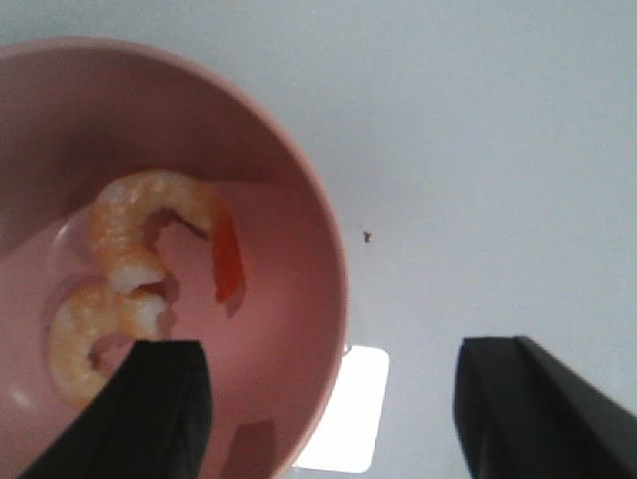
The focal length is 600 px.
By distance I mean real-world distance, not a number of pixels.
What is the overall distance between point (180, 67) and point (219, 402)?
0.346ft

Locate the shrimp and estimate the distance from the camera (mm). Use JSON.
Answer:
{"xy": [118, 221], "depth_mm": 195}

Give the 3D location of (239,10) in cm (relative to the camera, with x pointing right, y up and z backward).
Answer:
(-2.8, 8.1, -21.2)

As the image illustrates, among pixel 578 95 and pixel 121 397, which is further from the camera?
pixel 578 95

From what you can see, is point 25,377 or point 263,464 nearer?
point 263,464

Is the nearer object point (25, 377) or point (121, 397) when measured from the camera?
point (121, 397)

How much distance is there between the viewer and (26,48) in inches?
5.90

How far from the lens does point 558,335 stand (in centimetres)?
23.7

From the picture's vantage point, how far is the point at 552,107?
0.232 m

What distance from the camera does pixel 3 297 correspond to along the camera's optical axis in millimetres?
196

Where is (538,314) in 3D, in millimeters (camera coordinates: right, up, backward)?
(84, -29, -235)

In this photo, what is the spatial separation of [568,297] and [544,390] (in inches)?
6.19

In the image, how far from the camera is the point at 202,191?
0.200 m

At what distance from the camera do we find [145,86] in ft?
0.540

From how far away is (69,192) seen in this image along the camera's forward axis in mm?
197

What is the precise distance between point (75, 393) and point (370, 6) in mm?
168

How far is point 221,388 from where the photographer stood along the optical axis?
0.655 feet

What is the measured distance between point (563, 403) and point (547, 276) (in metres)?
0.158

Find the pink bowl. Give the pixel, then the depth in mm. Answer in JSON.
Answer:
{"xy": [298, 198], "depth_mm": 172}
